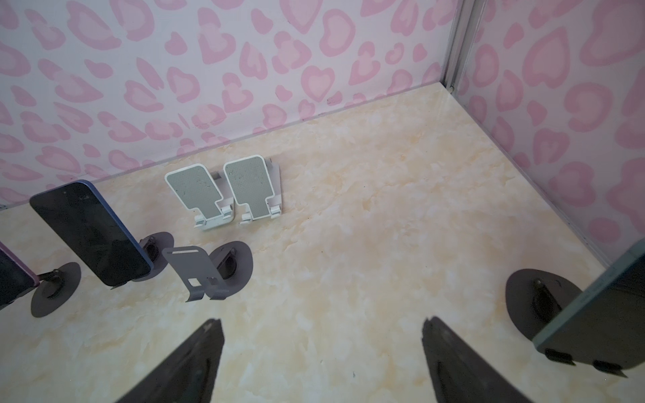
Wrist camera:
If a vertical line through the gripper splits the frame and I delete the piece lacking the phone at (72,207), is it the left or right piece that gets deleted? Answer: right
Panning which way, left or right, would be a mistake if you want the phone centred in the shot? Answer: right
